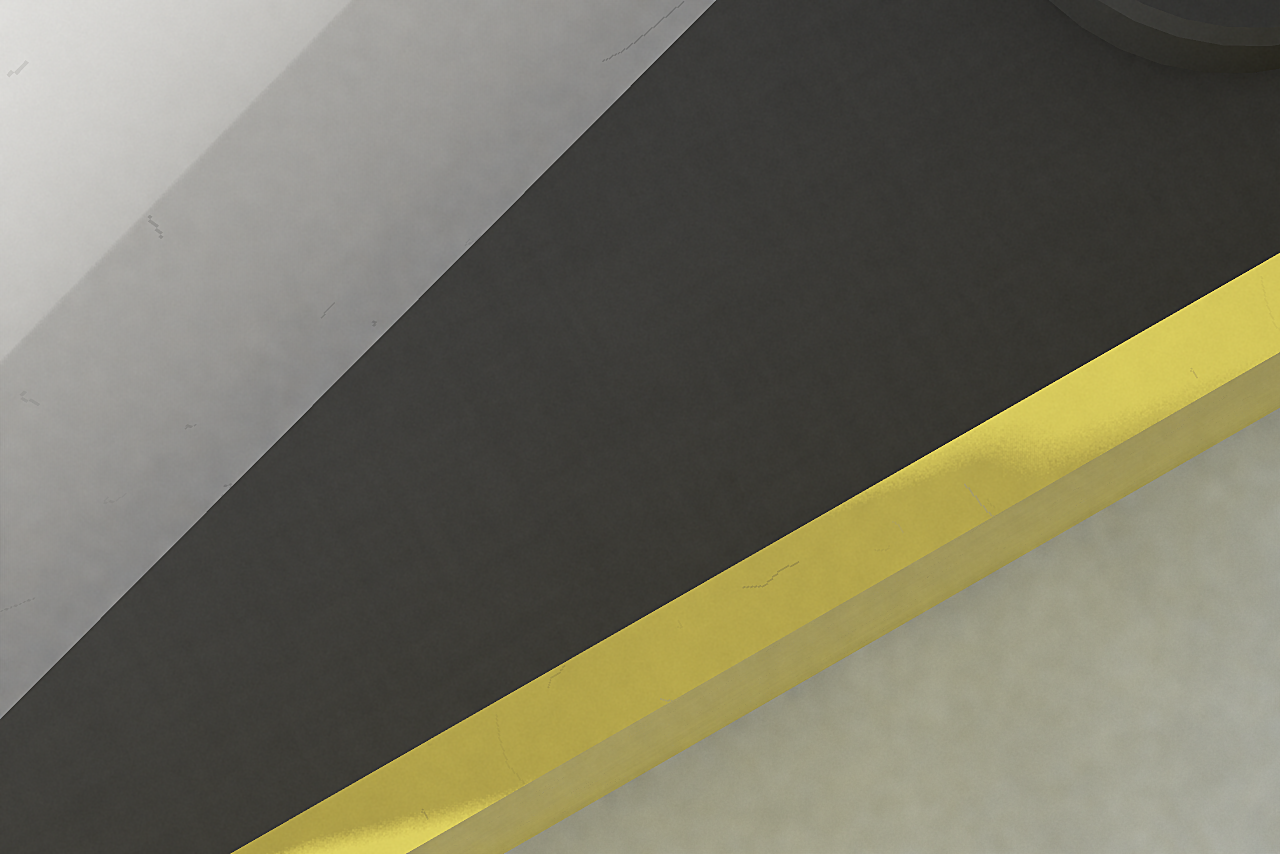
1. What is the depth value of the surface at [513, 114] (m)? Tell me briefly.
Looks like 0.230 meters.
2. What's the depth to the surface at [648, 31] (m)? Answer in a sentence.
That's 0.236 meters.
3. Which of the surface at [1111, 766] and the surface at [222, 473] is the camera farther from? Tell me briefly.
Probably the surface at [1111, 766].
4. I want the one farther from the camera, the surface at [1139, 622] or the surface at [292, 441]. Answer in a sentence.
The surface at [1139, 622] lies farther out.
